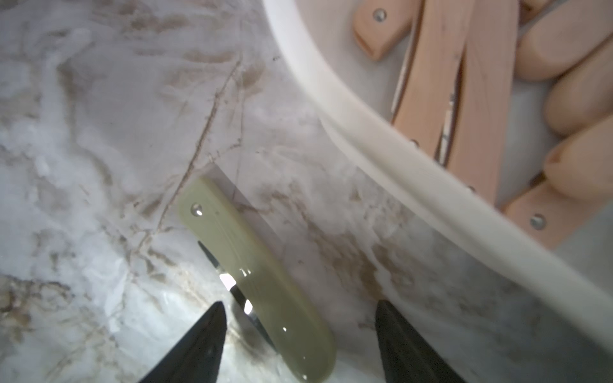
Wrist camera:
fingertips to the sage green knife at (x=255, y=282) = 24 mm
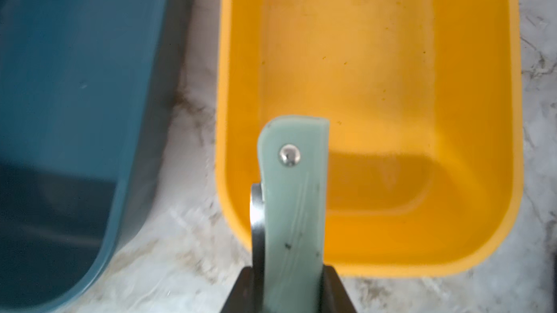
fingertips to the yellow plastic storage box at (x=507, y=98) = 147 mm
